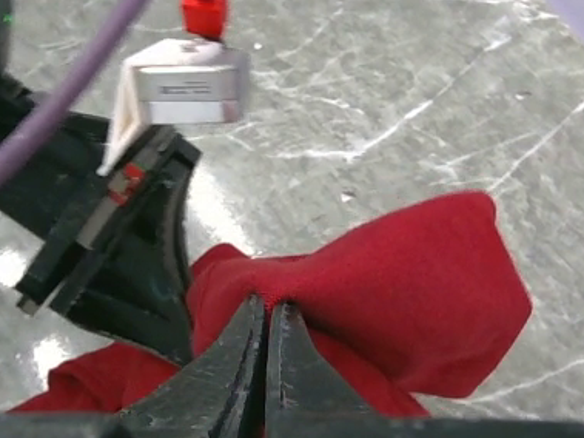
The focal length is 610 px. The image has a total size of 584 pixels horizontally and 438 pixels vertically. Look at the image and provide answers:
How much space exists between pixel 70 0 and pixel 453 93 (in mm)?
388

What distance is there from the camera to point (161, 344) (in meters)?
0.33

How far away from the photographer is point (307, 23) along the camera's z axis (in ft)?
1.97

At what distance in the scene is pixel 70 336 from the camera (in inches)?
19.21

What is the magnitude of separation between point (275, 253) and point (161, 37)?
24.7 centimetres

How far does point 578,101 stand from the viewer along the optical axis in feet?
1.86

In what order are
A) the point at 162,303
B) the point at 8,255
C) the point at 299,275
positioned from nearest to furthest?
the point at 299,275 → the point at 162,303 → the point at 8,255

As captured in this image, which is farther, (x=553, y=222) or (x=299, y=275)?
(x=553, y=222)

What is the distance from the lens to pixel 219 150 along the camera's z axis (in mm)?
548

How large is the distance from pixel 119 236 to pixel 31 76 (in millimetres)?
360

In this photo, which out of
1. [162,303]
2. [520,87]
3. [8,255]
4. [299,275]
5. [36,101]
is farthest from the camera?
[520,87]

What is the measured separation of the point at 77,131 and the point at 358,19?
38.5 cm

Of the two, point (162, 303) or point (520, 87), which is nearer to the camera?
point (162, 303)

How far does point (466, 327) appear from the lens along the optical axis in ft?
0.59

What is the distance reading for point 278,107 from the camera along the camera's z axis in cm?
56.5

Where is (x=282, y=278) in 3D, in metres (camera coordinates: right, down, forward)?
(-0.002, 0.015, 0.149)

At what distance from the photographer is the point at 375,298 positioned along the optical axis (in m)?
0.16

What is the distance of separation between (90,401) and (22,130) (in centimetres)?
27.4

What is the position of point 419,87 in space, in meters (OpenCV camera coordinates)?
(0.120, -0.124, 0.573)

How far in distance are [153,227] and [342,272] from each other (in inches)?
6.17

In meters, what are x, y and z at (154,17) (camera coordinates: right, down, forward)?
(-0.135, -0.198, 0.600)

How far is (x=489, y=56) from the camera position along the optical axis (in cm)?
58.6

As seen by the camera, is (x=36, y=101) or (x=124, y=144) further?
(x=36, y=101)
